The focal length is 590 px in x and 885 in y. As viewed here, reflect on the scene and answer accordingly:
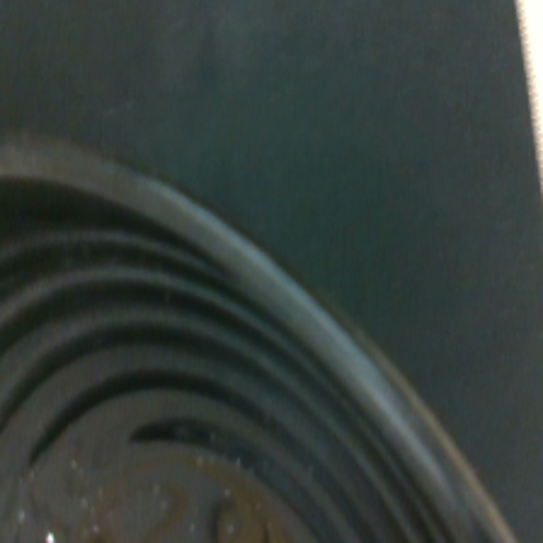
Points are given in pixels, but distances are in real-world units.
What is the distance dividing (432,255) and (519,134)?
5.4 cm

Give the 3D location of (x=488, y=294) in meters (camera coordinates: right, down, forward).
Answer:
(0.098, 0.007, 0.283)

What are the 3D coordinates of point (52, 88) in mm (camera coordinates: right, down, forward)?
(-121, -65, 320)

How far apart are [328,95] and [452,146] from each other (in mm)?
61

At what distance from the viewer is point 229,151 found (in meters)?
0.302

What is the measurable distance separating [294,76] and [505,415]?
5.85 inches

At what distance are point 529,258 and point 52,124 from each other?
0.245 meters

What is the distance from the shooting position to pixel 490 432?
284mm

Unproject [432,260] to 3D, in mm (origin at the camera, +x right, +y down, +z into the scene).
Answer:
(73, -4, 286)

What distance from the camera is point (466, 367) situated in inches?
11.23

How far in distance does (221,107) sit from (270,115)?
25mm

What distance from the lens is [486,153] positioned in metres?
0.281

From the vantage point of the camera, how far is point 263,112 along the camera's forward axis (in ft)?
0.980

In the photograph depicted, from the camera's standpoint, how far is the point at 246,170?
0.987ft

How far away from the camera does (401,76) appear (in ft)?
0.941

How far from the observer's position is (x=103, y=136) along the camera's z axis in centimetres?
31.5

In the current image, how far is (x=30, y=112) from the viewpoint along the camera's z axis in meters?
0.322

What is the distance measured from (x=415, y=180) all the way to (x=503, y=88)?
48mm
